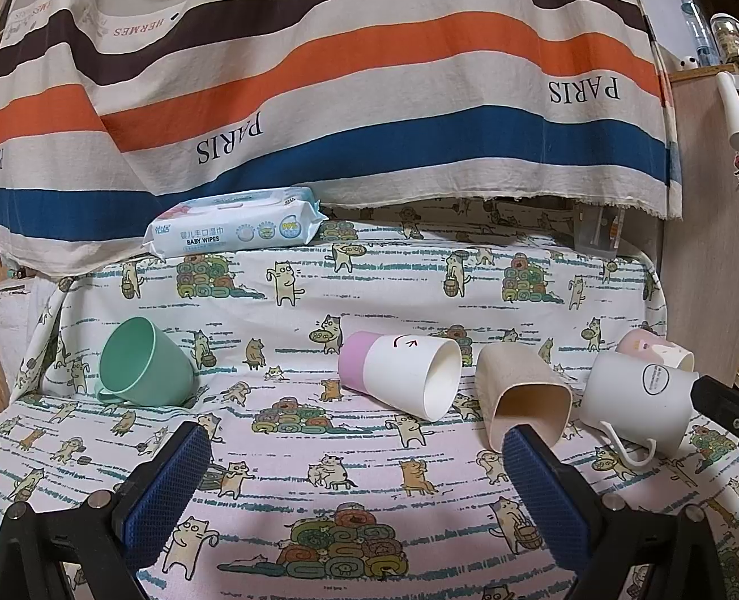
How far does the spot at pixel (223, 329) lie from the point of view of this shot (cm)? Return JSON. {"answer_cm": 38.0}
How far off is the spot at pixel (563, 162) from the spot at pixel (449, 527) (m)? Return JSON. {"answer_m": 0.472}
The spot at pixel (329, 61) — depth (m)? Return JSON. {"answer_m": 0.367}
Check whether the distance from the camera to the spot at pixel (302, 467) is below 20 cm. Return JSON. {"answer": false}
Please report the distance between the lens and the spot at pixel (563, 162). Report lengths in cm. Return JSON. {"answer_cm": 41.6}
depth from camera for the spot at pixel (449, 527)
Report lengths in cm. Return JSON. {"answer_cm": 18.4}
